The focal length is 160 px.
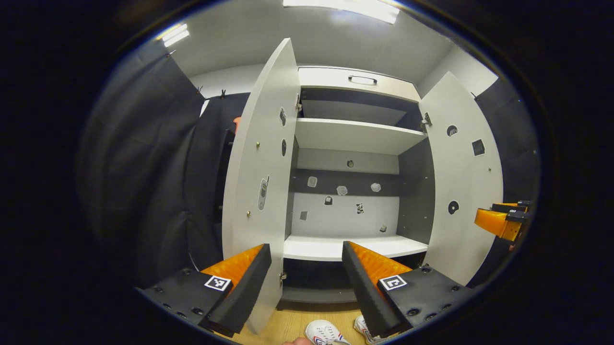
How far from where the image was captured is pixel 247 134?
0.163 m

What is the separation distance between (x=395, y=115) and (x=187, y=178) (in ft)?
4.781

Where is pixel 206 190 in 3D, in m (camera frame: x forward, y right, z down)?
(1.024, -0.790, 0.145)

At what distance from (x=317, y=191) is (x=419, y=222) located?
0.451m

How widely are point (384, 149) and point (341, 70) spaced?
1.468 ft

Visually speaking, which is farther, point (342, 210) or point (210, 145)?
point (210, 145)

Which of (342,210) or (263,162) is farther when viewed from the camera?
(342,210)

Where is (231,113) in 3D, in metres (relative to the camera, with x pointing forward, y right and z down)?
(1.180, -0.686, -0.639)

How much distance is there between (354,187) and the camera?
0.636 m

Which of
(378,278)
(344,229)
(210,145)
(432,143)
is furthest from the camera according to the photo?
(210,145)

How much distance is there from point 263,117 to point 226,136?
0.062 meters

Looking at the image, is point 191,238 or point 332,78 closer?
point 332,78

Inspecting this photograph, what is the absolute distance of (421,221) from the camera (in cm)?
42.9

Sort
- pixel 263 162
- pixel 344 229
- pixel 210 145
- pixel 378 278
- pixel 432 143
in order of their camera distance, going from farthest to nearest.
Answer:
1. pixel 210 145
2. pixel 344 229
3. pixel 432 143
4. pixel 263 162
5. pixel 378 278

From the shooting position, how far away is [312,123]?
1.594 ft

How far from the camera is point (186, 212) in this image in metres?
0.796

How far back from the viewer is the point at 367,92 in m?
0.478

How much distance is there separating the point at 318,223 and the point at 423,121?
2.071ft

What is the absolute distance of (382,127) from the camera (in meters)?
0.455

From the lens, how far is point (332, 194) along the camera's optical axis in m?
0.636

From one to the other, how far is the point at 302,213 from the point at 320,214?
7.5 centimetres

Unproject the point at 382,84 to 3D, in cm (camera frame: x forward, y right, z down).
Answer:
(47.0, 31.0, -42.1)

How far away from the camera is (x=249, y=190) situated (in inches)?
7.04
